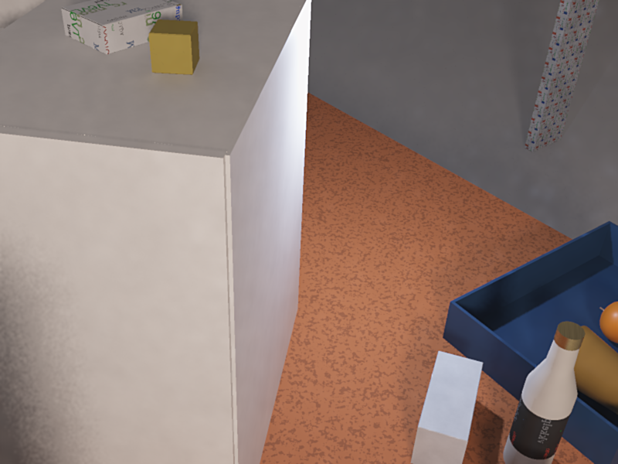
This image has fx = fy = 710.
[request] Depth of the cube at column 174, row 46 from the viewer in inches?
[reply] About 24.6 in.
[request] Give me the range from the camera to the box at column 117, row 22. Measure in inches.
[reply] About 26.2 in.
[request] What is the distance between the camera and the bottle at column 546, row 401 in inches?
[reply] About 32.6 in.
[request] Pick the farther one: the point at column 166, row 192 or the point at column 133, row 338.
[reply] The point at column 133, row 338.
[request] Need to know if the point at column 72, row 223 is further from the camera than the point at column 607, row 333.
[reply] No.
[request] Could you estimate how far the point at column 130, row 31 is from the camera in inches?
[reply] About 26.8 in.
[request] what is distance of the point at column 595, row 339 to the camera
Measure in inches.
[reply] About 39.3 in.
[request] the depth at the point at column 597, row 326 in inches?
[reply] About 45.0 in.
